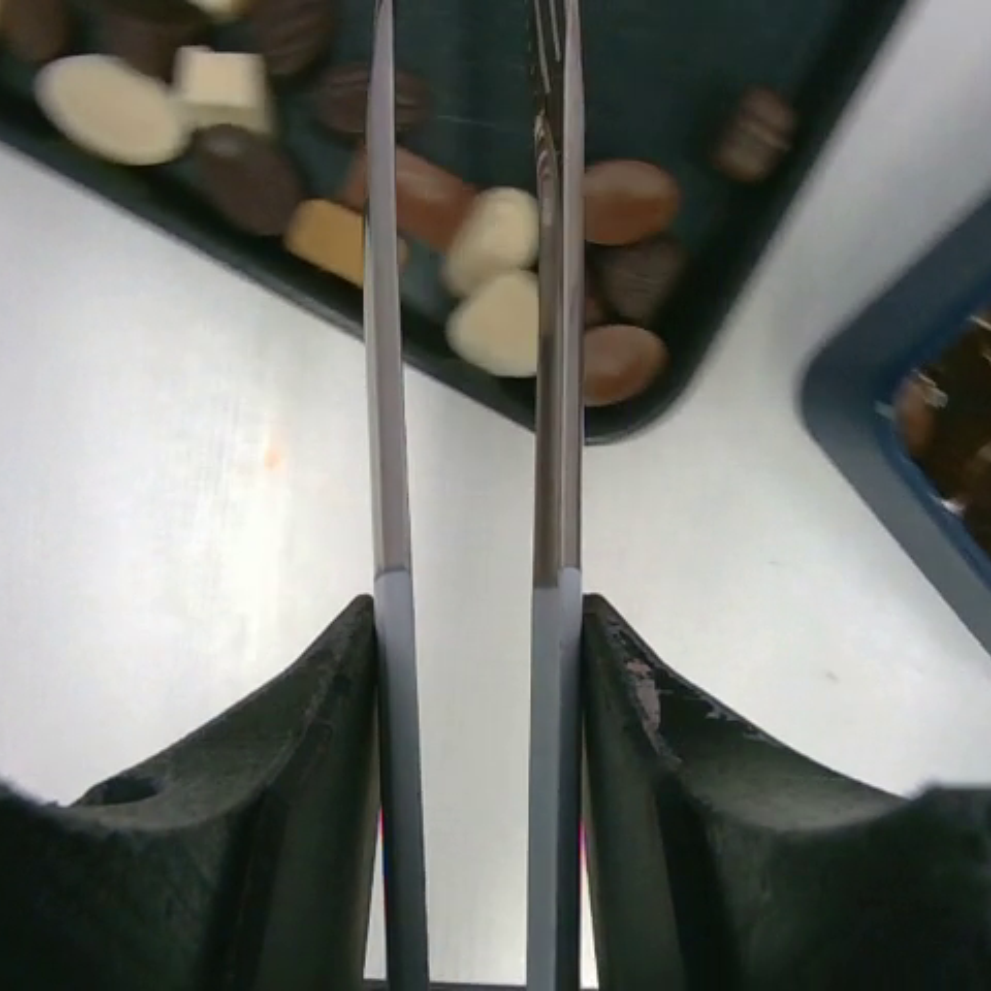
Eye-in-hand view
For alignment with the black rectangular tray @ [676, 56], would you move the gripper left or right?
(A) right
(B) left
A
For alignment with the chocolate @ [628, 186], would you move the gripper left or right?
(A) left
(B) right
B
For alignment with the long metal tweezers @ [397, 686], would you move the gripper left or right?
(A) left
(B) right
A
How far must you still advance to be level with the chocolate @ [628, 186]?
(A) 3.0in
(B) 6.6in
B
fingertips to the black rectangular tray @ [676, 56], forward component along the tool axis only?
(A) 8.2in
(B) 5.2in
A
